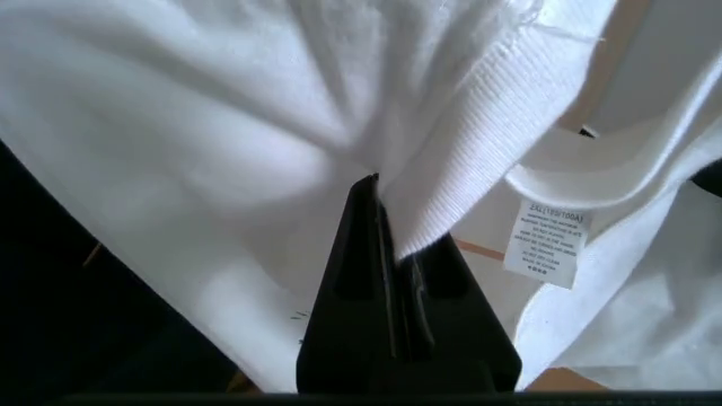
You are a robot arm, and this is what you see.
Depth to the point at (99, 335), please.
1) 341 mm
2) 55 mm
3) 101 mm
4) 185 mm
1
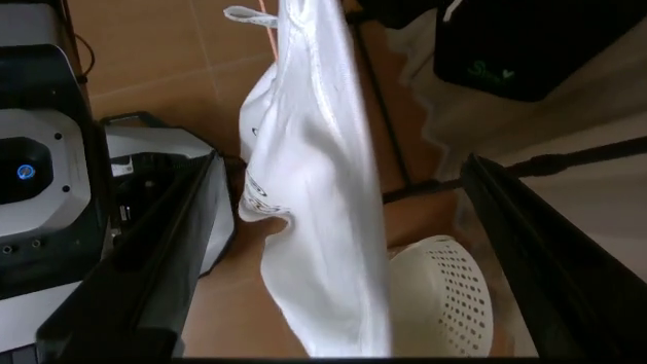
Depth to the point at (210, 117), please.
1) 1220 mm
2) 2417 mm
1
